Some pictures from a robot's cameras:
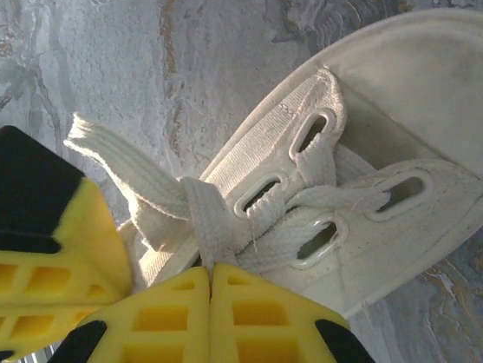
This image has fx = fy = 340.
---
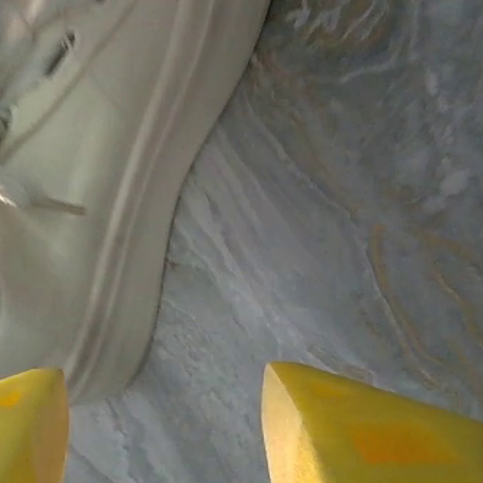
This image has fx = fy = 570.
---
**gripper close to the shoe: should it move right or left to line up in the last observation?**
left

